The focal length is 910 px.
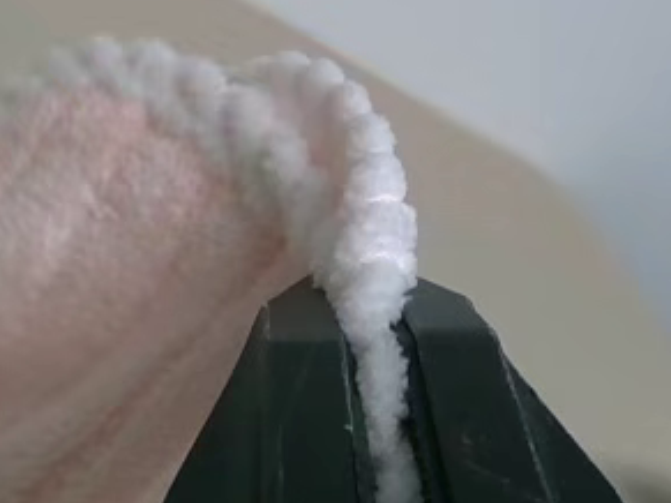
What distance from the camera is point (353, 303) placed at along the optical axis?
3.16 inches

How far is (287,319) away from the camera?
78 millimetres

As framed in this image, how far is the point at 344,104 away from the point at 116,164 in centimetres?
4.1

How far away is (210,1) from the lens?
0.603 meters

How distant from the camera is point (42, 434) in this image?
12.8cm

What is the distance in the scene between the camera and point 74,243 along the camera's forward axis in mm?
132

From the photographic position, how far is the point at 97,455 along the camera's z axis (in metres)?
0.120

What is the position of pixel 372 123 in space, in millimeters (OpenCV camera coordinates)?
(4, -14, 100)

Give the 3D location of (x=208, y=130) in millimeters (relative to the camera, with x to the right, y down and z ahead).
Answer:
(-17, -16, 119)

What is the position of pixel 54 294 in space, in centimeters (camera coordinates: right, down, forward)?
(-4.2, 0.6, 13.4)

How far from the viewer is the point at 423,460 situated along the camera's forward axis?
0.223ft

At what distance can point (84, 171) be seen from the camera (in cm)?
13.0

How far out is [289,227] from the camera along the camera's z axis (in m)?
0.104
